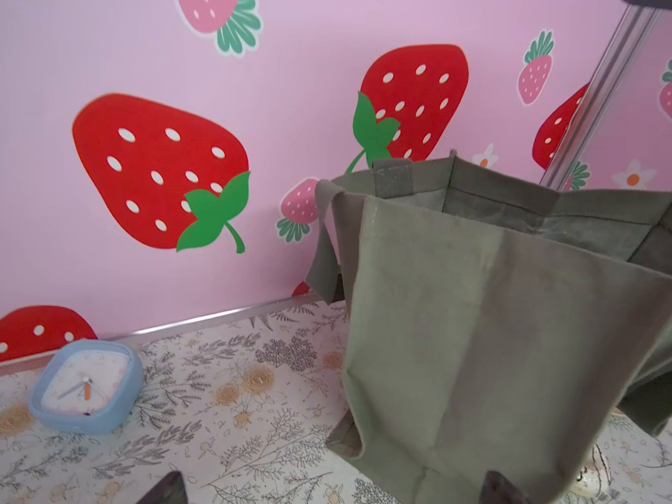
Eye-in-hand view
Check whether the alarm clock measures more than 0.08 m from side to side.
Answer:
yes
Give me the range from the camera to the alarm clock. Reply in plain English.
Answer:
Depth: 0.368 m.
